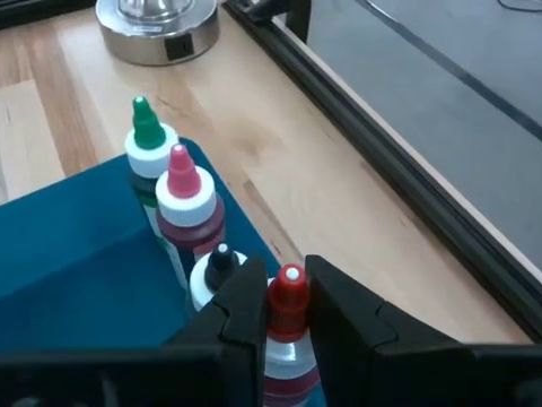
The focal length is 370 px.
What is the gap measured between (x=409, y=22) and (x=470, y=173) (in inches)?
41.92

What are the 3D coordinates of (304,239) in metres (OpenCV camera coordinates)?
(0.023, 0.026, 0.266)

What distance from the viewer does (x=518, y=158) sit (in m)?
1.528

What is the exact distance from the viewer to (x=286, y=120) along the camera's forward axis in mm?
333

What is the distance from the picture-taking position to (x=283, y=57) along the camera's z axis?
36.9 centimetres

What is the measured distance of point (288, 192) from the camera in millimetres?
289

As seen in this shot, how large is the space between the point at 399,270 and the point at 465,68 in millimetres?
1947

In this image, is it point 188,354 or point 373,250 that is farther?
point 373,250

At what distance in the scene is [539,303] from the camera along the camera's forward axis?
235mm

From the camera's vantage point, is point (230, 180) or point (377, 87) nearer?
point (230, 180)

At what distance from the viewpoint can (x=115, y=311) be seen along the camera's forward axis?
8.95 inches

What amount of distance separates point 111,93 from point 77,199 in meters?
0.172

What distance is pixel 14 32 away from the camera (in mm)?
391

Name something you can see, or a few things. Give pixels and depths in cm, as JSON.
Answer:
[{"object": "black-tipped", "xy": [217, 273], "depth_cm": 13.3}, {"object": "red-tipped bottle", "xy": [287, 296], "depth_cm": 9.2}]

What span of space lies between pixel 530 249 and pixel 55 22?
4.869 ft

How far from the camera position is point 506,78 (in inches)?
71.62

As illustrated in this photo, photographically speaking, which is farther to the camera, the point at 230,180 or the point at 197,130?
the point at 197,130

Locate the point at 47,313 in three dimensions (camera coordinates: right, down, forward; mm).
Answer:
(-142, 70, 223)
